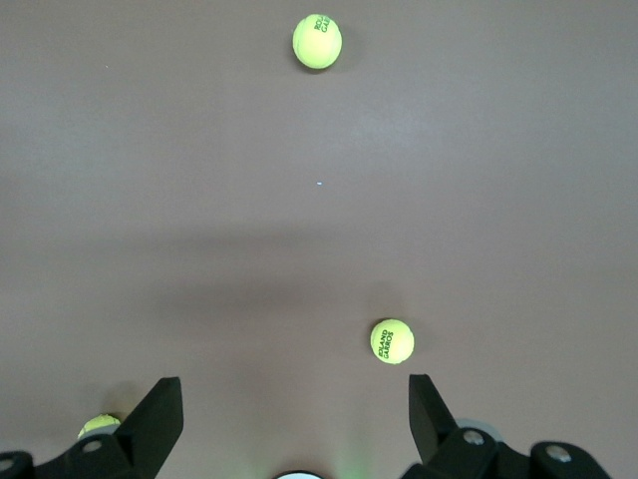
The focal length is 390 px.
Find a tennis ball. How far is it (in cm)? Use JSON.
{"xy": [317, 35], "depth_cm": 51.2}
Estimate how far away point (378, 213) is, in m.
0.61
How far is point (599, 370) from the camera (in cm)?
65.7
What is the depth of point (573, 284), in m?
0.63
